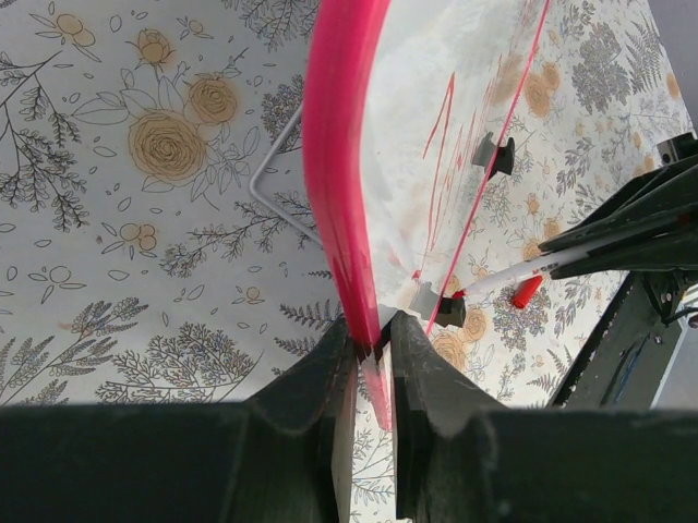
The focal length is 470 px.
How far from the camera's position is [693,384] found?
580 millimetres

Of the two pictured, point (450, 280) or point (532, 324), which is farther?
point (532, 324)

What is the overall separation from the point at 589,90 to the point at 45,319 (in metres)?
0.562

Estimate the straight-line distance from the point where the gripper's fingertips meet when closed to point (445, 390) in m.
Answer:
0.067

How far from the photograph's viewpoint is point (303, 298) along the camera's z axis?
0.295 m

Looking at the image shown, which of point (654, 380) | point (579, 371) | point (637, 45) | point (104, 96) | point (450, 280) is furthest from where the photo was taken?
point (637, 45)

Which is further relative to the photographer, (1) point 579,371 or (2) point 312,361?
(1) point 579,371

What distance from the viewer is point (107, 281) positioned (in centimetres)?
24.0

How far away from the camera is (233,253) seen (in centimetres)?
27.5

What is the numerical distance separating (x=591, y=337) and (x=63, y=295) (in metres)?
0.462

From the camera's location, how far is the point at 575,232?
0.239m

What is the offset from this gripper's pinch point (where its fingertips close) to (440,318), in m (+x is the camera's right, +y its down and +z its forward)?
(0.054, 0.020, 0.174)

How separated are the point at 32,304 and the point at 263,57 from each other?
0.190m

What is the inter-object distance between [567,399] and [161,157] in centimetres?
39.9

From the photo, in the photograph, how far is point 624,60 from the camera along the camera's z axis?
582 millimetres

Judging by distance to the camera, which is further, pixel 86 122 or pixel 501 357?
pixel 501 357

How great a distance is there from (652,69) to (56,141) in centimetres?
72.5

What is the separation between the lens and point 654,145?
0.602 meters

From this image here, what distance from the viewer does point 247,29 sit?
0.297m

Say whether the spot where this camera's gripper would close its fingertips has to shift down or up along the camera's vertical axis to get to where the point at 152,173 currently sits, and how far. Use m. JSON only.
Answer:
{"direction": "up", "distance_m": 0.067}

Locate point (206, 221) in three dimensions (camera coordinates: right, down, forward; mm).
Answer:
(-79, -22, 269)

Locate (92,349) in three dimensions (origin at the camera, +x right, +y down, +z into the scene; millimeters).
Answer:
(-122, 42, 232)

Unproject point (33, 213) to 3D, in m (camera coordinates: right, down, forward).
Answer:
(-0.145, -0.022, 0.227)

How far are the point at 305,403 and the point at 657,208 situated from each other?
0.695ft

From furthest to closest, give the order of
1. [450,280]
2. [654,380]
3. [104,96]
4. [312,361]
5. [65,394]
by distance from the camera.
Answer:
[654,380], [450,280], [104,96], [65,394], [312,361]

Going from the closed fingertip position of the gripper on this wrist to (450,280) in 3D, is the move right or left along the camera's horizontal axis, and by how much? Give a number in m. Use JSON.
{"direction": "right", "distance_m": 0.071}

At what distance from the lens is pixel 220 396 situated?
0.857ft
